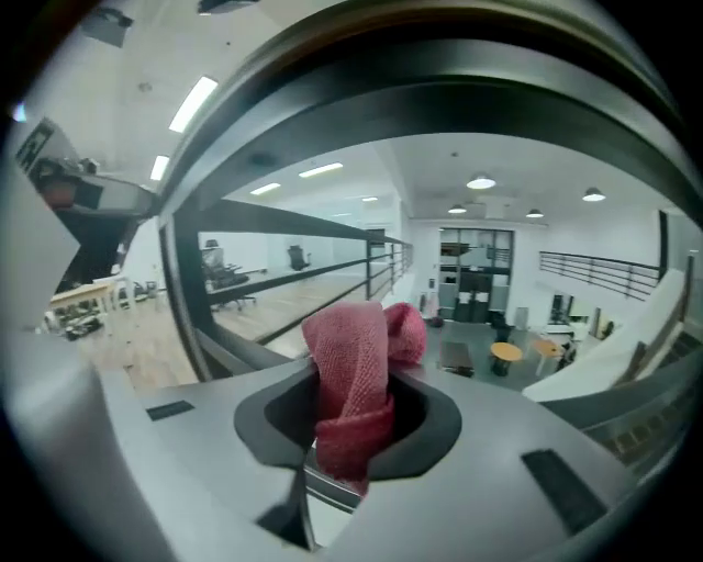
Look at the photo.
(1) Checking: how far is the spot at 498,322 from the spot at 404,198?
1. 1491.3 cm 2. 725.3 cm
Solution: 2
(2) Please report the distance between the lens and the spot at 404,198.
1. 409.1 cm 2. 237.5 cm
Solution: 1
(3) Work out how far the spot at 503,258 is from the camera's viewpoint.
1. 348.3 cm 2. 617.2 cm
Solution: 2
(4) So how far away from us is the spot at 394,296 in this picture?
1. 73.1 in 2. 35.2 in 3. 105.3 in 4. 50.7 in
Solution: 3
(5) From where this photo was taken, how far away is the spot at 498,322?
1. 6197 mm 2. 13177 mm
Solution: 1
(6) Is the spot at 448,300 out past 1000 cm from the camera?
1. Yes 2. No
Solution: 2
